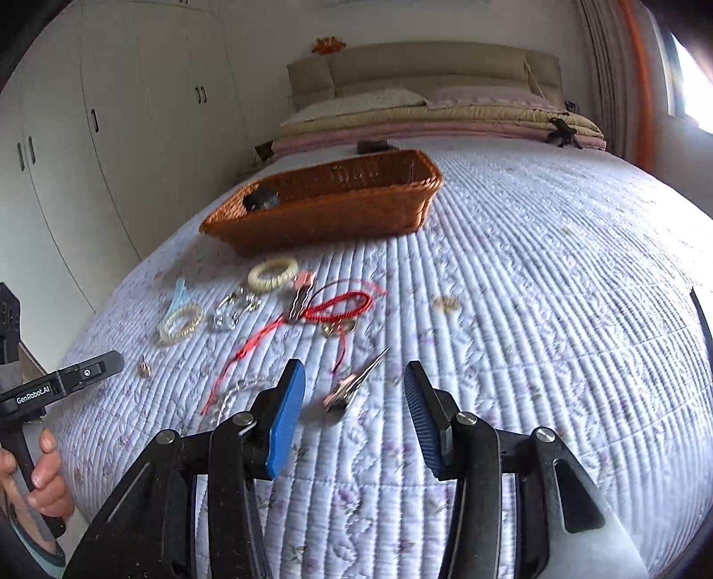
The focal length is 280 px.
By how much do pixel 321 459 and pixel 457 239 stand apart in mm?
240

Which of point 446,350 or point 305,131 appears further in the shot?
point 305,131

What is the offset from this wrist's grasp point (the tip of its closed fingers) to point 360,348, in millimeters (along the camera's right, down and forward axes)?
(2, -1, 54)

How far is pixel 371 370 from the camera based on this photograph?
167 millimetres

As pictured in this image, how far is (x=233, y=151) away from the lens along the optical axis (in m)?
1.640

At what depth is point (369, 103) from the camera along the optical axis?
1.049m

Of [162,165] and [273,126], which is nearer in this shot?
[162,165]

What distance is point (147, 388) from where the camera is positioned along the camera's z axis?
0.179m

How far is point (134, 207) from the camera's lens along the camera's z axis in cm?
92.7

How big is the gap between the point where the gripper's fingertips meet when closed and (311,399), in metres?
0.047

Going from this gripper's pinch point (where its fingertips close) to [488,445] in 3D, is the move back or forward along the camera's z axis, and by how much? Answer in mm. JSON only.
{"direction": "back", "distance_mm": 67}

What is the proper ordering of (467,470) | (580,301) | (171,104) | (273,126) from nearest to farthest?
(467,470), (580,301), (171,104), (273,126)

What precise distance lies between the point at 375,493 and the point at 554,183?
0.569 metres

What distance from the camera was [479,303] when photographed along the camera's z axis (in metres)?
0.192

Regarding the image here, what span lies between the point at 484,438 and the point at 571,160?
37.22 inches

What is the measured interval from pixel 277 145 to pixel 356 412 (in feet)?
4.359

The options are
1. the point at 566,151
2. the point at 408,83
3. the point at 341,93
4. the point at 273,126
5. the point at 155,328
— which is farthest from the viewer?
the point at 273,126

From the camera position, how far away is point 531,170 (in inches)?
18.53

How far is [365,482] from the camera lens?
113mm

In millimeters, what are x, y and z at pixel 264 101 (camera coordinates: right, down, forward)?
(-682, -1458, 1589)

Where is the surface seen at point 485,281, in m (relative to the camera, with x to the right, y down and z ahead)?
(0.109, -0.013, 0.211)

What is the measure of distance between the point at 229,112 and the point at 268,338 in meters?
2.086

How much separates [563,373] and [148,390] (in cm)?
31.5

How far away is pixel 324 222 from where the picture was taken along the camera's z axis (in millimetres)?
277

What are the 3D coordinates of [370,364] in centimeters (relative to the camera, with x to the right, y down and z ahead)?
(1.0, 4.3, 17.1)

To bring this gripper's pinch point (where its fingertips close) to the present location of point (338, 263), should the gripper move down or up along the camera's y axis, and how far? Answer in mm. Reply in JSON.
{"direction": "up", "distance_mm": 69}
